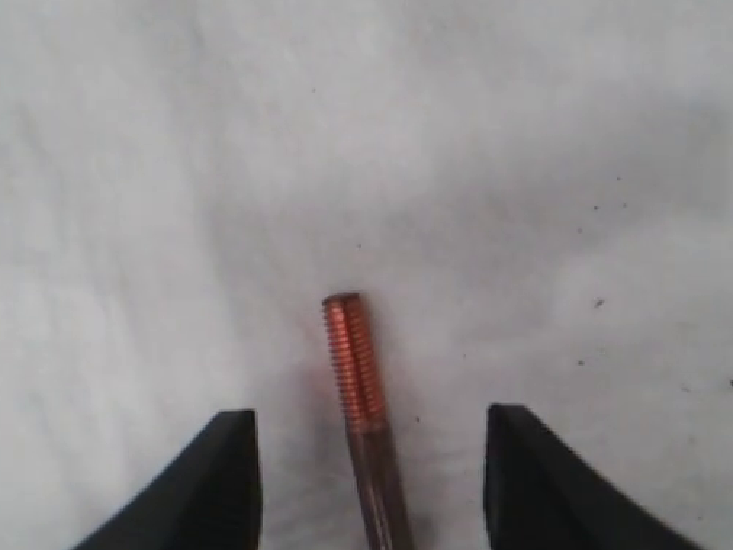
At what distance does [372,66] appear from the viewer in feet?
0.499

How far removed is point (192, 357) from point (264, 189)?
0.040 m

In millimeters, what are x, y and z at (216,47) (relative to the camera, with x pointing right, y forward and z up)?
(-31, 148, 47)

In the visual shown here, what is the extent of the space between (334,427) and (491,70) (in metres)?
0.086

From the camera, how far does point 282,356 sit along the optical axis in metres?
0.159

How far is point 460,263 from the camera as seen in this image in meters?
0.161

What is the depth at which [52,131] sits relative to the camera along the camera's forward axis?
14.6 cm

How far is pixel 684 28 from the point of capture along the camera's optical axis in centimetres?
16.0

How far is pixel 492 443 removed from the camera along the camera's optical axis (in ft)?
0.365

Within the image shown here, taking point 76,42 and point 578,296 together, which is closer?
point 76,42

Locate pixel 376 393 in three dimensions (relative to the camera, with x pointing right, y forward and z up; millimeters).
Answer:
(2, 157, -26)

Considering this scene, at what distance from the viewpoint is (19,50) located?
0.143m

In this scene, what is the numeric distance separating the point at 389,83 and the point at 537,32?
0.112ft

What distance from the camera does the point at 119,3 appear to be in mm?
144

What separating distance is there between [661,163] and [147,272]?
117 millimetres

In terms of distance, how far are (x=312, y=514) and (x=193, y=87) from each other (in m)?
0.098

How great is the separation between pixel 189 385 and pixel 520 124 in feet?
0.304

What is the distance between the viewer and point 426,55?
153 millimetres

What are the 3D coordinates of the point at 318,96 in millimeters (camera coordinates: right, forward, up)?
(-10, 152, 38)
